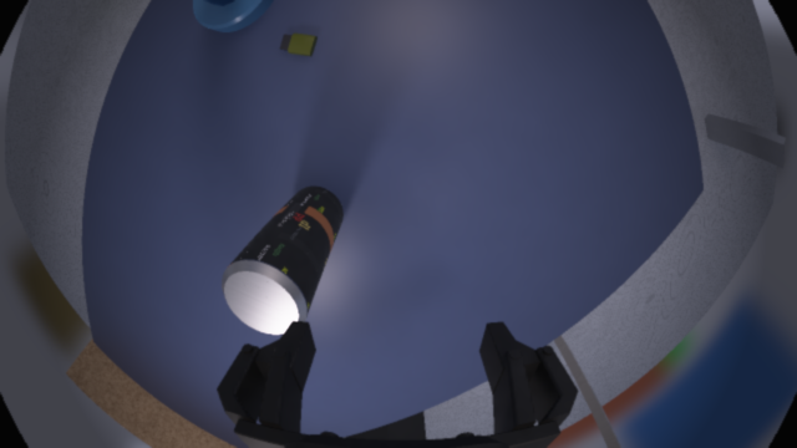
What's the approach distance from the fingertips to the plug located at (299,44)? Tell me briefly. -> 13.3cm.
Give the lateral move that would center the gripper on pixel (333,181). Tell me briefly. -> For pixel (333,181): 5.9cm left.
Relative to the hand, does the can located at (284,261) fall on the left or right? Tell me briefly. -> Easy: left.
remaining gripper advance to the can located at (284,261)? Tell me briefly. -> Around 2.7cm to go.
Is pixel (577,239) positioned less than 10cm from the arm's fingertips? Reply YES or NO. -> NO
